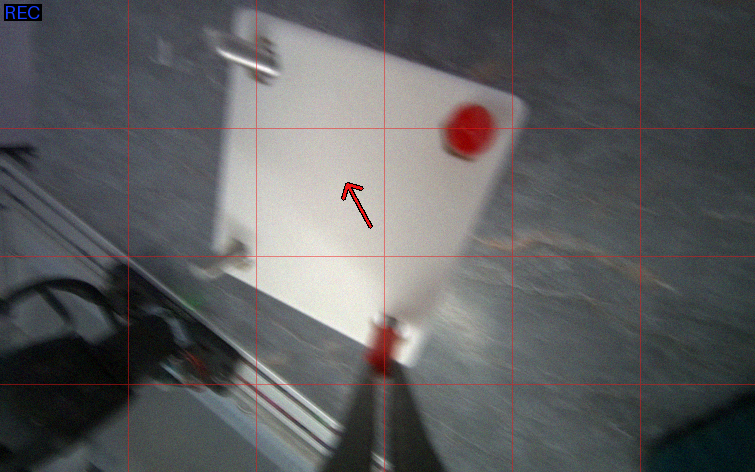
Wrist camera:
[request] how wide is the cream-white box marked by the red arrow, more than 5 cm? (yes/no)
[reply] Yes.
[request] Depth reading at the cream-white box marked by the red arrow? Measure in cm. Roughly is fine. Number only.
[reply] 10
